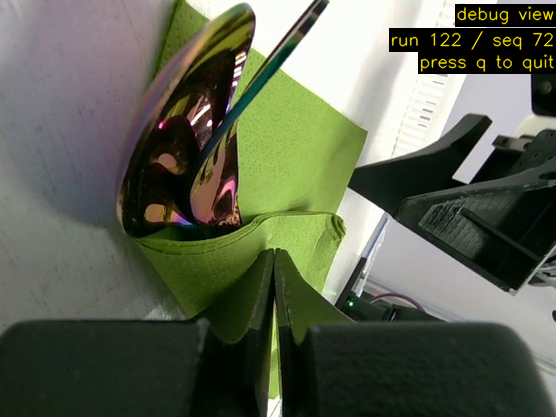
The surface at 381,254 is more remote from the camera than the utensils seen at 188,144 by 76.3 cm.
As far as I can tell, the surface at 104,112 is 7.3 cm from the camera.
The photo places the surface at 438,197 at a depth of 19.9 cm.
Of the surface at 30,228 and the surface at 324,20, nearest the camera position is the surface at 30,228.
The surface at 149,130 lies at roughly 6.9 cm from the camera.
